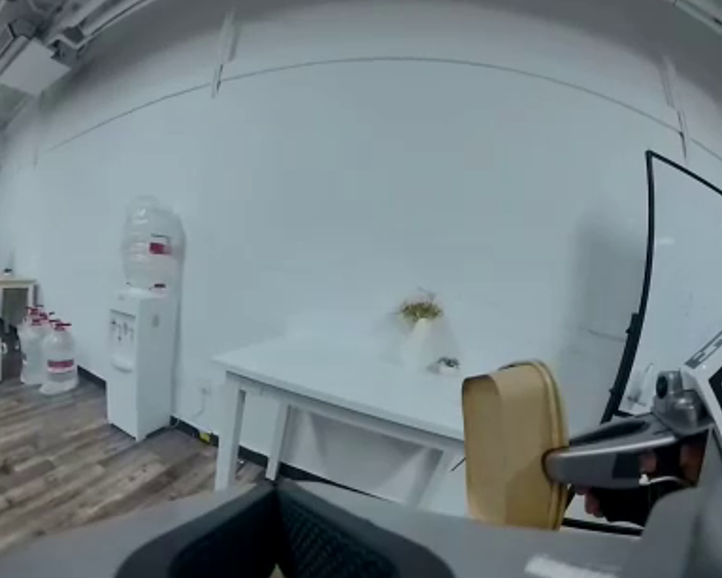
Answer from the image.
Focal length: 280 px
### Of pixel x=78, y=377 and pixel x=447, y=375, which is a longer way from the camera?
pixel x=78, y=377

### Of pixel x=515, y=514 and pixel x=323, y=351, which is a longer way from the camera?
pixel x=323, y=351

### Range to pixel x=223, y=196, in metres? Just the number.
1.37

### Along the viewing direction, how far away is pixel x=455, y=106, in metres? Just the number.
1.25

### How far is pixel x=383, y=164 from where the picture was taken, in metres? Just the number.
1.28

